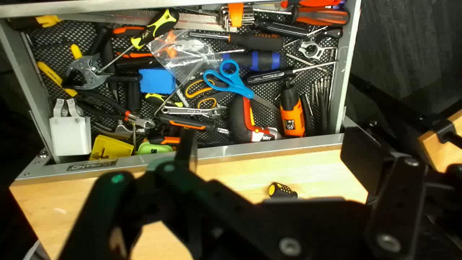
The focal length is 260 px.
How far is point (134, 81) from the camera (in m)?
0.55
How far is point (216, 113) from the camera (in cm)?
62.7
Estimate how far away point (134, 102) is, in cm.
57.7
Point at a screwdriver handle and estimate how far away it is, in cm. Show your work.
Pixel: (282, 190)
Endpoints: (268, 190), (292, 190)
Apparent size = 292 − 268 = 24 px
Real size ≈ 5.6 cm
Depth = focal length × real size ÷ apparent size = 260 × 5.6 ÷ 24 = 60.7 cm
